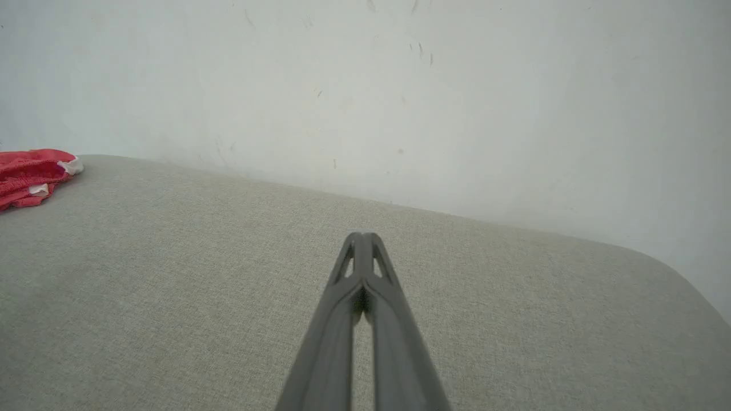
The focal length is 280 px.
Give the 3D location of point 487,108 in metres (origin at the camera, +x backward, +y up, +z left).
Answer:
(-0.437, 0.151, -0.197)

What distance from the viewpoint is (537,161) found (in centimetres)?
46.4

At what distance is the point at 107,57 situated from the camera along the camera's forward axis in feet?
1.821

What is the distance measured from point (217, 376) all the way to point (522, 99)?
0.499 metres

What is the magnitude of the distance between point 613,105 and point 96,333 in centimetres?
65.4

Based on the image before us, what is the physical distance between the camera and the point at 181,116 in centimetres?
59.1

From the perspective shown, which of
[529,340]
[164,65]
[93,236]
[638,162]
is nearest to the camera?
[529,340]

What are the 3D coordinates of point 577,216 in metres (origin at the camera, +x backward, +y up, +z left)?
(-0.500, -0.022, -0.389)

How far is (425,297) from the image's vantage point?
0.276 meters

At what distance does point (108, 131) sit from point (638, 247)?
1.172 m

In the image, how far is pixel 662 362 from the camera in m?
0.240

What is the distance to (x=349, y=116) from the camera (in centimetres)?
50.1

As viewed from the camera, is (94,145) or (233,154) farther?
(94,145)

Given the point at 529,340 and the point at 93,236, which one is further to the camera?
the point at 93,236

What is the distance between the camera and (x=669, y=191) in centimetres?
43.6

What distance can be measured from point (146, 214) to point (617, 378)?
1.707 feet

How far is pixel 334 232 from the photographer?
35.3 centimetres

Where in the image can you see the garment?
(31, 174)
